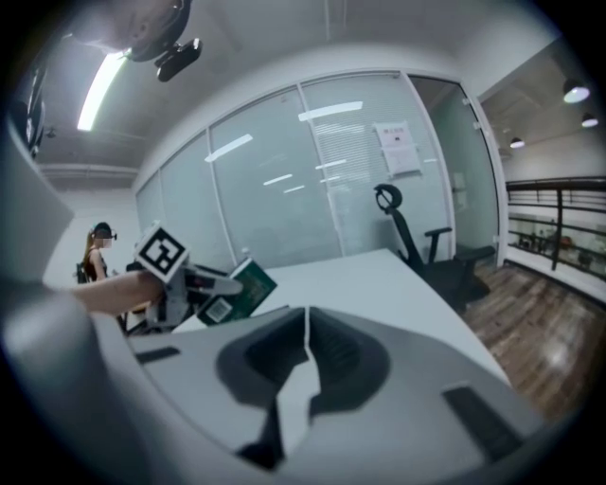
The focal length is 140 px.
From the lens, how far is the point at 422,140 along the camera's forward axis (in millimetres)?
897

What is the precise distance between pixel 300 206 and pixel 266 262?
0.635 m

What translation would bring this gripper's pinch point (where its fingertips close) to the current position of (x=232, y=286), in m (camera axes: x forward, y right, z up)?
(0.121, -0.123, -0.029)

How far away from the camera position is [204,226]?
56.07 inches

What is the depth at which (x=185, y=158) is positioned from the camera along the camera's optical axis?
4.376 feet

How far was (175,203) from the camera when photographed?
1.467 m

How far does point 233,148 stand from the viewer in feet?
3.945

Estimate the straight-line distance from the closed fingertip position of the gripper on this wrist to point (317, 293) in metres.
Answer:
0.499

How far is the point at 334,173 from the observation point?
1.098 meters

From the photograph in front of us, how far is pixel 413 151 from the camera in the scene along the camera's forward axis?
93.5 cm

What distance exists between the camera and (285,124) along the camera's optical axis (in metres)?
1.081

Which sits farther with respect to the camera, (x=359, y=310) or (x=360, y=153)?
(x=360, y=153)

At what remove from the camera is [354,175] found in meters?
1.074

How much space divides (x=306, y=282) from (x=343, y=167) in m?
0.947

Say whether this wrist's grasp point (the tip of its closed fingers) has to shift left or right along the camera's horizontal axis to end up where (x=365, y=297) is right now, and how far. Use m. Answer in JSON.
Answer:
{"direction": "right", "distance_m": 0.212}

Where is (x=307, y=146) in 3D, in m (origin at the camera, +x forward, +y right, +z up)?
(1.090, 0.007, 0.801)

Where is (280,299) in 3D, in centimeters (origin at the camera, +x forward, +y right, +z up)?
(58.8, -11.2, -26.2)

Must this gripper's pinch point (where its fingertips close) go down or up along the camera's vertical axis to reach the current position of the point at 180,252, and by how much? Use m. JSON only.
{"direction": "up", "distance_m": 0.035}

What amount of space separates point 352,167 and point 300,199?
1.677ft

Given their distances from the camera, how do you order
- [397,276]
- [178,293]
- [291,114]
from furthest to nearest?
[291,114] > [397,276] > [178,293]

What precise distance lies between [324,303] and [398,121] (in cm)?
153.6

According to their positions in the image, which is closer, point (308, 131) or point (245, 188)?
point (308, 131)

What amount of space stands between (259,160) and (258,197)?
0.348m

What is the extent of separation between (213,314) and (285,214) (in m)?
1.075

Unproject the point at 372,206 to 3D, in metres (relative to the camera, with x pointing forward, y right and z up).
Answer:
(1.094, 0.545, 0.271)

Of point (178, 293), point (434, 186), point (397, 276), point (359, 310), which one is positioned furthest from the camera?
point (434, 186)

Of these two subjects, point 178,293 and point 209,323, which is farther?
point 209,323
